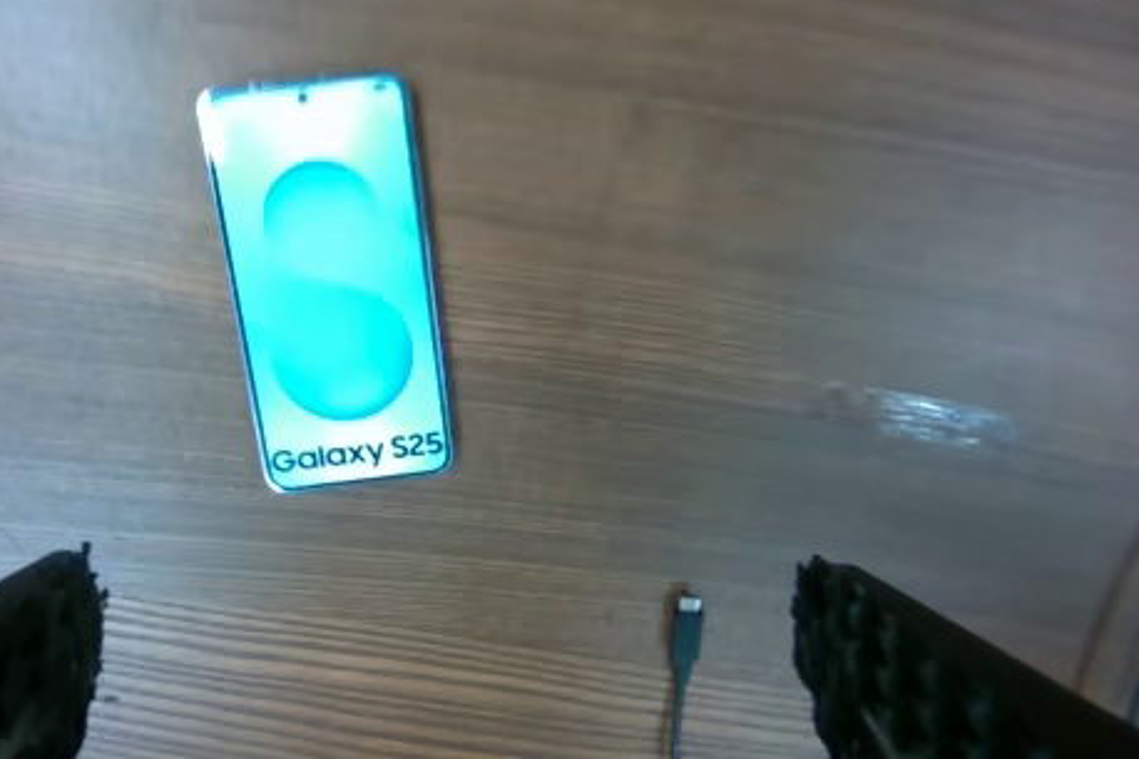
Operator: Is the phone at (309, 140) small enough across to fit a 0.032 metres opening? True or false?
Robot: false
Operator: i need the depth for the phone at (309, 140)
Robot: Somewhere near 10.7 inches.
